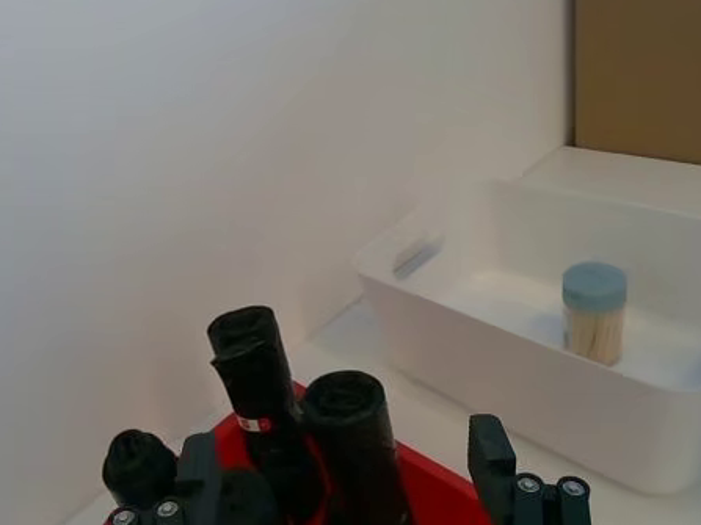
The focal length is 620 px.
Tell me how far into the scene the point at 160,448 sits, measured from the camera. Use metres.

0.350 m.

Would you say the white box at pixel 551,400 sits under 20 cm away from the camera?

No.

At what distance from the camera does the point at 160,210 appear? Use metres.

0.502 m.

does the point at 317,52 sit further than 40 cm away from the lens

Yes.

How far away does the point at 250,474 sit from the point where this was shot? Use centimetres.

31.1 cm.

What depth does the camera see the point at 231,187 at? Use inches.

21.5 in.

